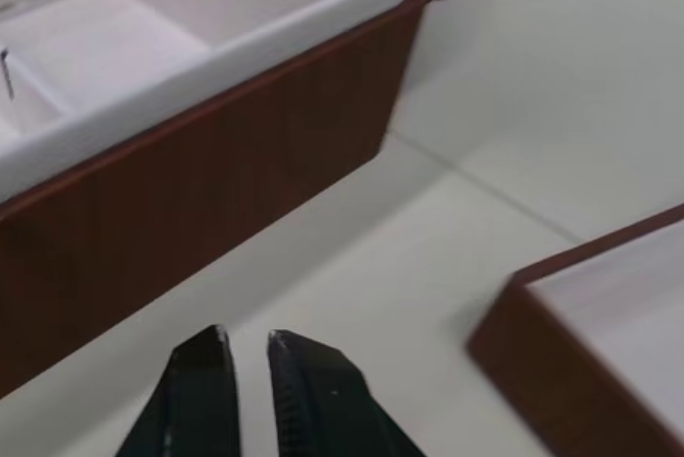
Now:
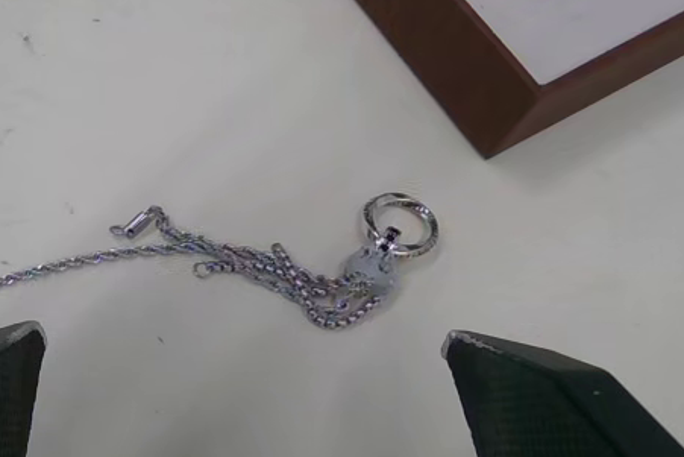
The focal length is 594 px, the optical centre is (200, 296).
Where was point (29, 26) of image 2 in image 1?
out of view
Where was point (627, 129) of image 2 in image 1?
out of view
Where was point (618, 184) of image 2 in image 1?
out of view
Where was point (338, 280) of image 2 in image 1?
out of view
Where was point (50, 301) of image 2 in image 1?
out of view
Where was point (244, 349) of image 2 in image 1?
out of view
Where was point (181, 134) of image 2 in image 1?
out of view
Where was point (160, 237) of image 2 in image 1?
out of view
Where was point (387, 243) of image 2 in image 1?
out of view
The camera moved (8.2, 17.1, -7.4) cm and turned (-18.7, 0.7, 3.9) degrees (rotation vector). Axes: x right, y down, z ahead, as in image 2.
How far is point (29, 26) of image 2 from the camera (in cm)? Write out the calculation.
Match in image 1: out of view, so can't triangulate
Depth by eye ≈ 17.6 cm
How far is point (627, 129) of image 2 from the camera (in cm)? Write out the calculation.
Match in image 1: out of view, so can't triangulate
Depth by eye ≈ 16.5 cm
